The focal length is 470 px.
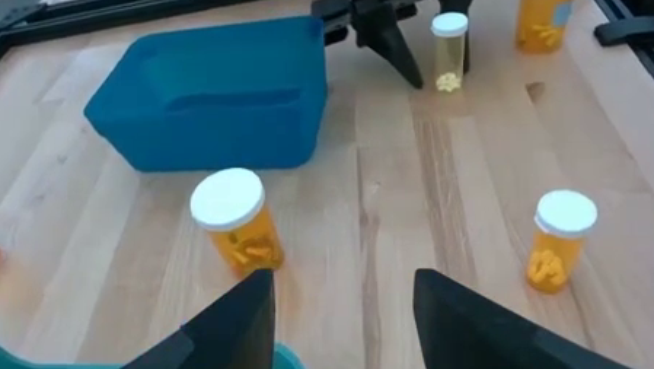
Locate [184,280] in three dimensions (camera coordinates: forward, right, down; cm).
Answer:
(31.9, -9.9, 6.7)

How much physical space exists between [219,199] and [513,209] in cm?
19.1

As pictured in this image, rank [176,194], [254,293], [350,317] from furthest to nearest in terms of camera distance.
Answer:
[176,194] → [350,317] → [254,293]

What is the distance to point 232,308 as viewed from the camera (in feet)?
0.27

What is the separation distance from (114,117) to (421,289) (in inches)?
12.76

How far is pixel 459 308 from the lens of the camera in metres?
0.08

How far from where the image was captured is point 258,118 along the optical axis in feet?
1.10

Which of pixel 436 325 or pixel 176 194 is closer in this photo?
pixel 436 325

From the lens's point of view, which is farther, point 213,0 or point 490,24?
point 213,0

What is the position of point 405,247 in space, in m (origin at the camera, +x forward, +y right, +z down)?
(0.308, 0.051, 0.041)

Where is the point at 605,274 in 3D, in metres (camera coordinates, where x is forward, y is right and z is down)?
(0.273, 0.159, 0.052)

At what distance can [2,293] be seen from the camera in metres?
0.34

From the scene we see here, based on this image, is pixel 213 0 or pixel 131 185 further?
pixel 213 0

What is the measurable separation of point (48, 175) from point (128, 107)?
0.11m

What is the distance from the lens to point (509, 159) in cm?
34.7

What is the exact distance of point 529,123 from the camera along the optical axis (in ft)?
1.21

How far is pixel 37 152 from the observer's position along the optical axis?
0.46m

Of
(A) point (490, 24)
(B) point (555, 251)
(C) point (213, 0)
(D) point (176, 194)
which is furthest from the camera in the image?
(C) point (213, 0)

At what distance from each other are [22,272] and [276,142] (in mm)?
223

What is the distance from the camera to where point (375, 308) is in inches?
11.07

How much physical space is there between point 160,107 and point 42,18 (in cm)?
35.5

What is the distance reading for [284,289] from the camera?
302 mm

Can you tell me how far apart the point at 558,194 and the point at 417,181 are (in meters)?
0.12
